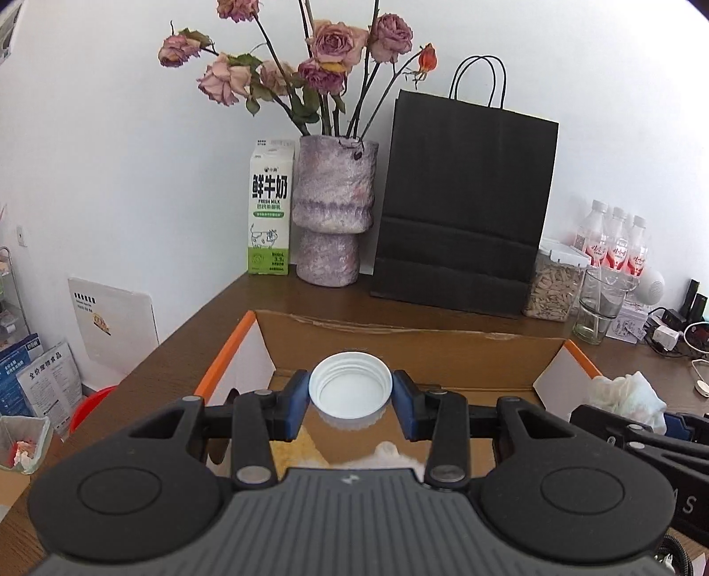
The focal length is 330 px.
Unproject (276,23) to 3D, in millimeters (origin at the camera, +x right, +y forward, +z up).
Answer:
(-147, 472, 533)

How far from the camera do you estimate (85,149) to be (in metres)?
0.631

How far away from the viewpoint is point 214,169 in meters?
0.616

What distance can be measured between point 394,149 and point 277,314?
0.311 meters

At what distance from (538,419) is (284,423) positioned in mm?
78

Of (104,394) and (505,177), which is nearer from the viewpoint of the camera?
(505,177)

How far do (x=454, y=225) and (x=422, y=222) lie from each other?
0.165 ft

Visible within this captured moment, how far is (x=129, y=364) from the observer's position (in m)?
0.898

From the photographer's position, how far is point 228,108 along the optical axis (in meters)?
0.561

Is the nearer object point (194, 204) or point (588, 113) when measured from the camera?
point (588, 113)

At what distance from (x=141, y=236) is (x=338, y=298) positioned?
0.566 meters

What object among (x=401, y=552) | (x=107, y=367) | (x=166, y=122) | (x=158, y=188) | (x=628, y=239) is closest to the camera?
(x=401, y=552)

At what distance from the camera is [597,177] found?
1.615ft

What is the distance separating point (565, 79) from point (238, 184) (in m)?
0.692

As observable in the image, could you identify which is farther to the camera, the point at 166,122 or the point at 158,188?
the point at 158,188

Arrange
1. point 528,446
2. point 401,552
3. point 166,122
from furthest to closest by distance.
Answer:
1. point 166,122
2. point 528,446
3. point 401,552

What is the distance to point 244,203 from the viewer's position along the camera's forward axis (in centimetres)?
63.5

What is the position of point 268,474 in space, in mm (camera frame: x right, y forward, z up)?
(-17, 60, -37)

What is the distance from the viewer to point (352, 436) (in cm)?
26.8

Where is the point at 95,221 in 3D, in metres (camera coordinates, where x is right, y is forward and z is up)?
(-0.728, 0.714, 0.212)

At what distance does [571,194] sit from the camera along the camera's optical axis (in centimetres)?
51.9

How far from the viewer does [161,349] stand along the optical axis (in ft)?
1.117

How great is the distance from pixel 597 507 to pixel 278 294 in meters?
0.503
